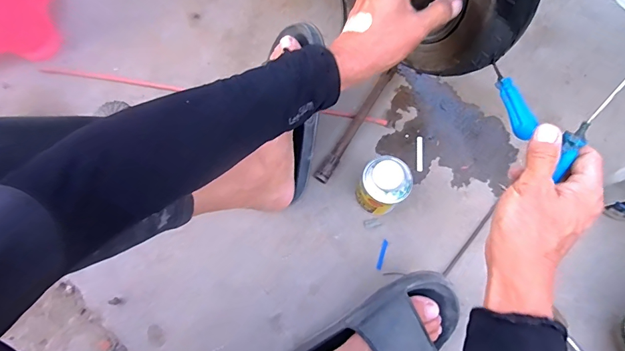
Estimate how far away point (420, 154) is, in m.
0.608
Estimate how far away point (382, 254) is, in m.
0.554
